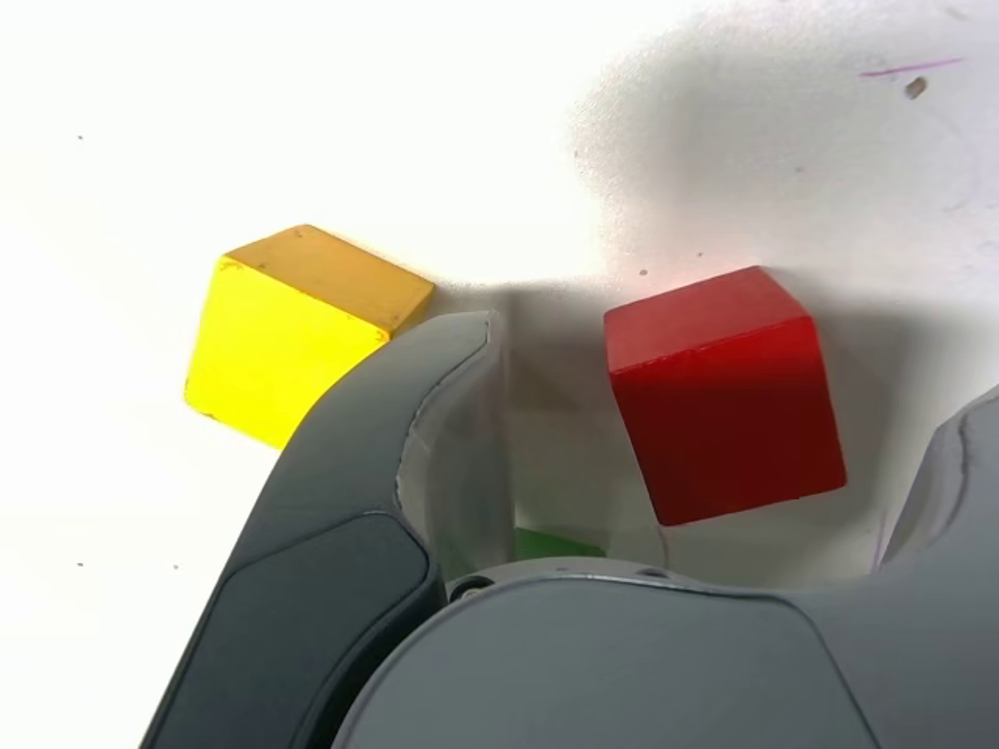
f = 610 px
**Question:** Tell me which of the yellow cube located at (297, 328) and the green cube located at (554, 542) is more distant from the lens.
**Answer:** the green cube

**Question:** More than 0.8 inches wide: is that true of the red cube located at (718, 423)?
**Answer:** yes

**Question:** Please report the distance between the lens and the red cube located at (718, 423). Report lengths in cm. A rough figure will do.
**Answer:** approx. 13 centimetres

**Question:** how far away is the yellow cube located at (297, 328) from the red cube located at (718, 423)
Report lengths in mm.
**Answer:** approx. 91 millimetres

